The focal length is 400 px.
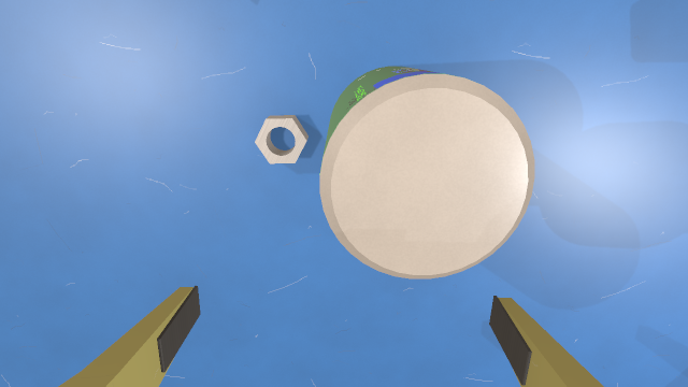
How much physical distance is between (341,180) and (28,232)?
0.241 m

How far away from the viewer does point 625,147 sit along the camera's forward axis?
0.795 feet

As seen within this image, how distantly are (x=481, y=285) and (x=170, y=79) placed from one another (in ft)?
0.772

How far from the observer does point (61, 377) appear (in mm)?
298

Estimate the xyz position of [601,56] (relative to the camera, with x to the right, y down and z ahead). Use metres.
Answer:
(0.145, -0.077, 0.225)

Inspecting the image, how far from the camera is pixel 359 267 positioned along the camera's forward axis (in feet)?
0.880

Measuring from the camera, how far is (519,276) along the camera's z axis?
0.889 feet

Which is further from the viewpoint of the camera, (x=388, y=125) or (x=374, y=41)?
(x=374, y=41)

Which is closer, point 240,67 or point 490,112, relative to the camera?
point 490,112

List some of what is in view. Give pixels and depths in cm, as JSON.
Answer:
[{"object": "can", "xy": [424, 172], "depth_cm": 13.3}, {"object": "nut", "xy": [277, 153], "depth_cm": 23.3}]

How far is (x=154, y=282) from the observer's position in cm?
27.1

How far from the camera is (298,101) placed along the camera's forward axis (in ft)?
0.764

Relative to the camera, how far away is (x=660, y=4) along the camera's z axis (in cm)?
21.7

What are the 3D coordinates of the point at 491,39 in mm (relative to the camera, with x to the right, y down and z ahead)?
(82, -86, 222)

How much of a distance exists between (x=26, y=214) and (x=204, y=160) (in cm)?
12.3

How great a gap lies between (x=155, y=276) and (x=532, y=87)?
0.266 meters

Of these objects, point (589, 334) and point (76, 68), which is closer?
point (76, 68)

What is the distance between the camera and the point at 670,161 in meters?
0.245
